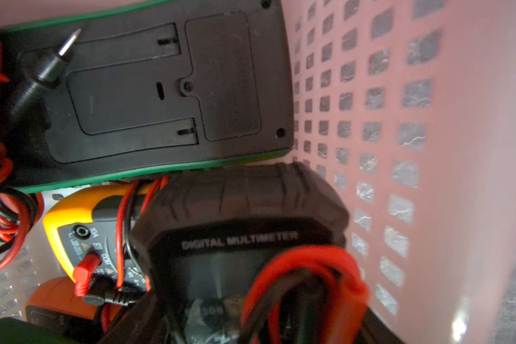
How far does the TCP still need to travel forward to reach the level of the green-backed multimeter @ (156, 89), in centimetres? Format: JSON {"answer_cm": 4}
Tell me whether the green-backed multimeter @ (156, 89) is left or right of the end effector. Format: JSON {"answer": "left"}
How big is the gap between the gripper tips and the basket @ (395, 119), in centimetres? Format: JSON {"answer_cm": 9}
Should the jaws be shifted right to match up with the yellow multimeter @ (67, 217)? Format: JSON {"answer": false}
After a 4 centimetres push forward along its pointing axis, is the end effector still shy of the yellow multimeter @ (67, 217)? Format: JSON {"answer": false}
